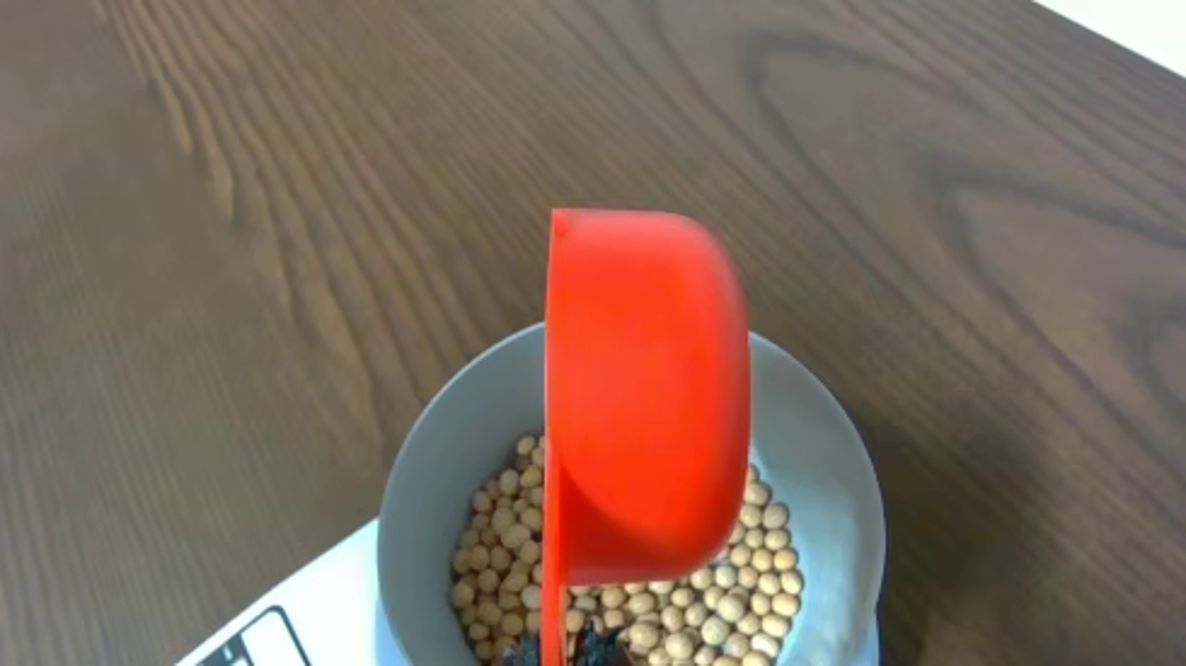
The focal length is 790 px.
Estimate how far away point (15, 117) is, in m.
0.46
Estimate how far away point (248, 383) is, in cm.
33.6
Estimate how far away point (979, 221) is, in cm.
30.5
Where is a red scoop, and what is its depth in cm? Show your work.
Pixel: (642, 301)
Edges: (548, 453), (746, 456)
Size in pixels = sqrt((746 - 548)^2 + (456 - 453)^2) = 198 px
Real size ≈ 2.6 cm
Distance = focal length * real size / size in pixels = 790 * 2.6 / 198 = 10.4 cm
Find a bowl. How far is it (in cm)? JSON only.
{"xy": [482, 412], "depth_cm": 22.4}
